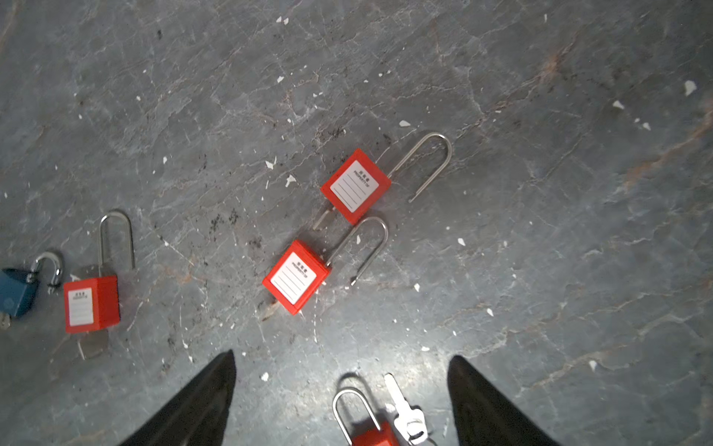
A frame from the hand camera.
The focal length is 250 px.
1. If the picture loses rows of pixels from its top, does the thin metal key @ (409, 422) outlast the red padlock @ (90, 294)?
yes
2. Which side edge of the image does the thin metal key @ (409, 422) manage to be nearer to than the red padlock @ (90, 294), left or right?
right
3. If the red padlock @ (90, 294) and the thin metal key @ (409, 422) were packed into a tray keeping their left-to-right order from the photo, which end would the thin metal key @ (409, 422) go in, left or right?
right
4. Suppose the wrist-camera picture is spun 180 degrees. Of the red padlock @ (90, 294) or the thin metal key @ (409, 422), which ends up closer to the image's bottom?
the red padlock
